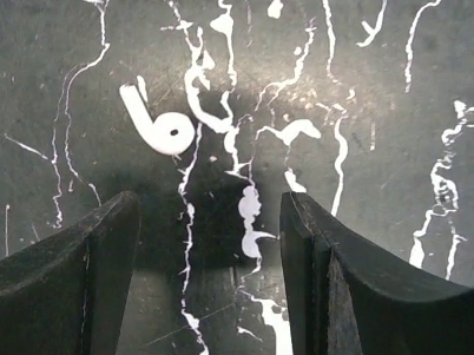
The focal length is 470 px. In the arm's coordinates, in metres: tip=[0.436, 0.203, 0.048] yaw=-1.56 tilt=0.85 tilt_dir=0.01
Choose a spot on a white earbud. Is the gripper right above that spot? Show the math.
White earbud: at (169, 135)
Going straight down, the gripper lands at: (211, 188)
Offset right in the picture: about -0.016 m
Offset up in the picture: about 0.021 m
Picture right, in the arm's axes = (cos(yaw), sin(yaw)) = (cos(-1.56), sin(-1.56)) = (0.011, -1.000)
Picture up, in the arm's axes = (-sin(yaw), cos(yaw)) = (1.000, 0.011)
Move = offset right * picture right + offset up * picture up = -0.016 * (0.011, -1.000) + 0.021 * (1.000, 0.011) = (0.021, 0.016) m
Goal = tip + move = (0.436, 0.203) + (0.021, 0.016) = (0.457, 0.219) m
Length of the move = sqrt(0.021^2 + 0.016^2) = 0.026 m
Lined up (within 0.02 m)? 0.026 >= 0.02, so no
